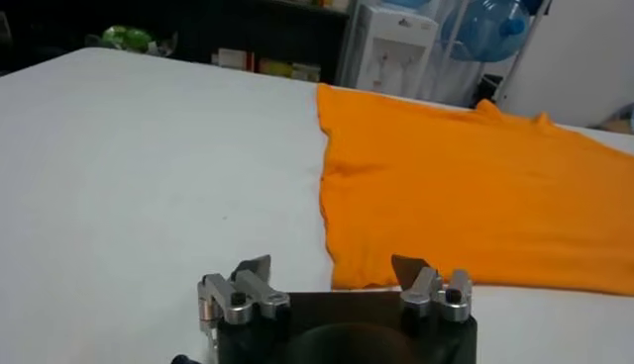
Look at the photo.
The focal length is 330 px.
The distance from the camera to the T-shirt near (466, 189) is 36.9 cm.
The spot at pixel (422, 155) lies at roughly 42.4 cm from the camera.
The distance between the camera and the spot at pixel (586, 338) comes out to 22.3 cm.
